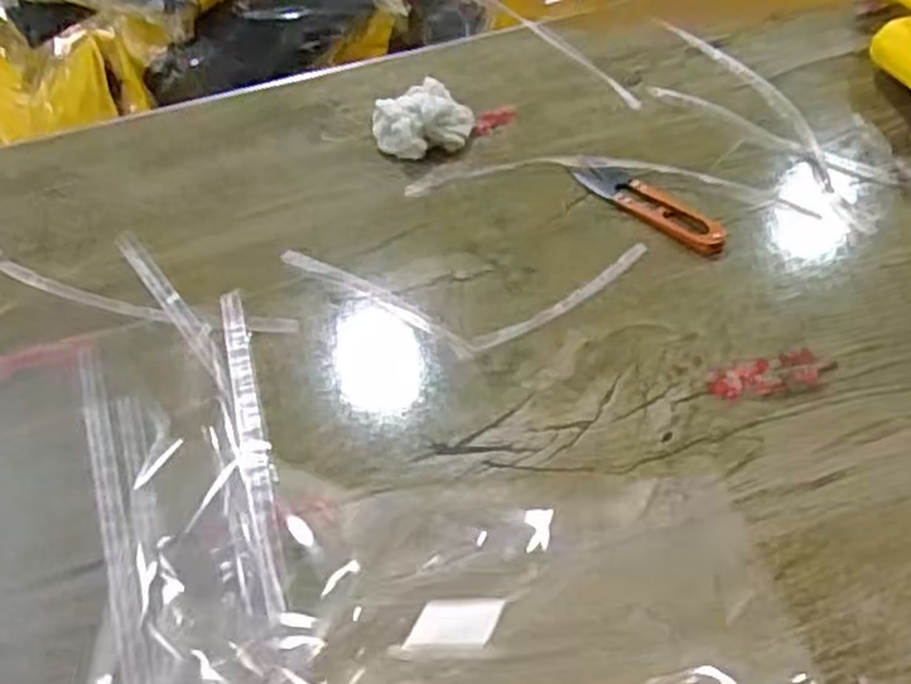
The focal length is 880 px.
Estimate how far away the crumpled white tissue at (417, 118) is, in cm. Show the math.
Edges: (371, 118), (476, 118)
True span ≈ 7.6 cm
Span in pixels = 476 - 371 = 105 px
Distance = focal length · true span / span in pixels = 880 · 7.6 / 105 = 63.7 cm
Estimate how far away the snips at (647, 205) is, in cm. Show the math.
Edges: (572, 168), (721, 252)
True span ≈ 11.4 cm
Span in pixels = √((721 - 572)² + (252 - 168)²) = 171 px
Distance = focal length · true span / span in pixels = 880 · 11.4 / 171 = 58.7 cm
